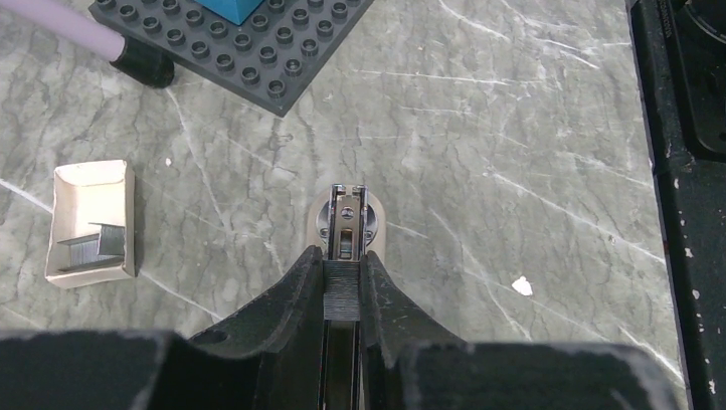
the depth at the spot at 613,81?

about 254 millimetres

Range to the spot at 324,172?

about 219 millimetres

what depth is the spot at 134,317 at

about 186 millimetres

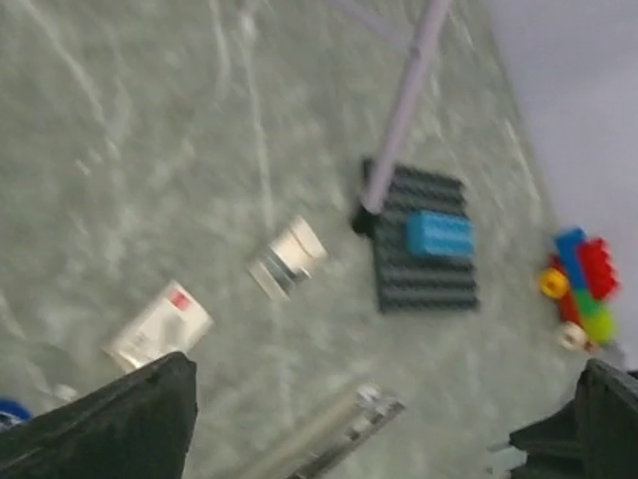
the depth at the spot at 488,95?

about 714 millimetres

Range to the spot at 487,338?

about 612 millimetres

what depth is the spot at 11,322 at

about 342 millimetres

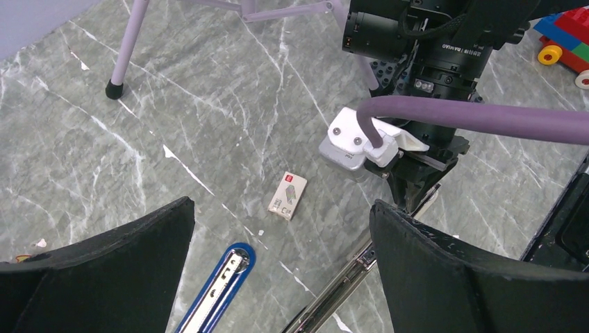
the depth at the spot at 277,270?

about 354 millimetres

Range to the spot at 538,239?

about 378 millimetres

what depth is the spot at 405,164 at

about 254 millimetres

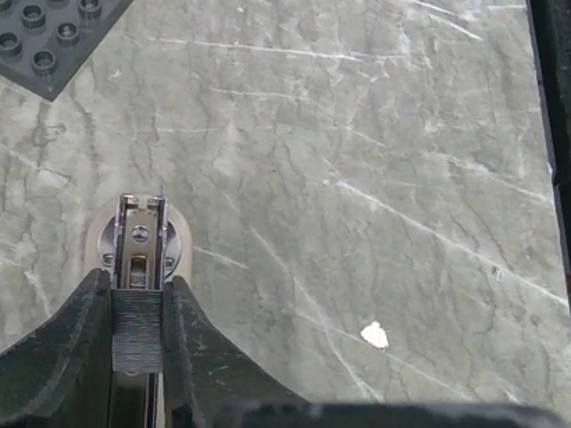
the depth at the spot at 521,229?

about 249 millimetres

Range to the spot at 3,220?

about 197 millimetres

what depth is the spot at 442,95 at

about 267 millimetres

